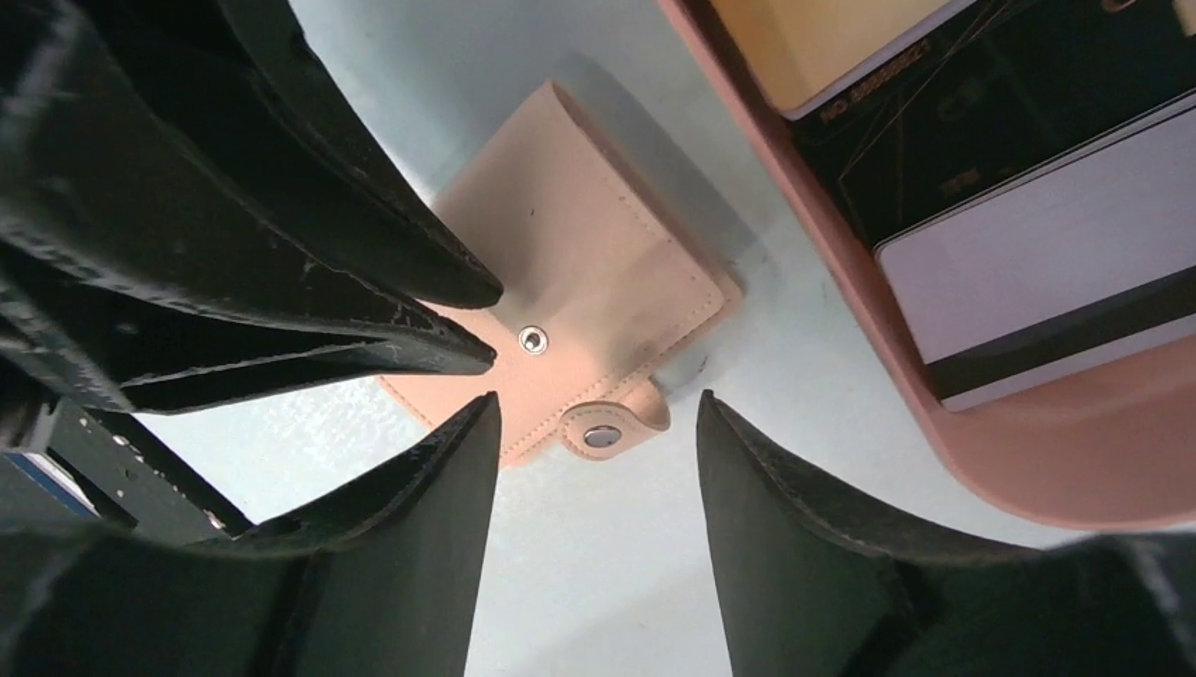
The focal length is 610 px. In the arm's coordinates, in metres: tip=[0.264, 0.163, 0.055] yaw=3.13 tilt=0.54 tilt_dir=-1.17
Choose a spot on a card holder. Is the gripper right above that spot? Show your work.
Card holder: at (621, 289)
Where the gripper would land: (617, 364)
Error right in the picture: about 0.001 m
Error up in the picture: about 0.023 m
Picture right, in the arm's axes = (cos(yaw), sin(yaw)) = (cos(3.13), sin(3.13)) = (-1.000, 0.012)
Picture up, in the arm's axes = (-sin(yaw), cos(yaw)) = (-0.012, -1.000)
Move = error right * picture right + error up * picture up = 0.001 * (-1.000, 0.012) + 0.023 * (-0.012, -1.000) = (-0.001, -0.023) m
Goal = tip + move = (0.264, 0.163) + (-0.001, -0.023) = (0.263, 0.140) m
Distance to move = sqrt((-0.001)^2 + (-0.023)^2) = 0.023 m
Lined up (within 0.02 m)? 0.023 >= 0.02, so no
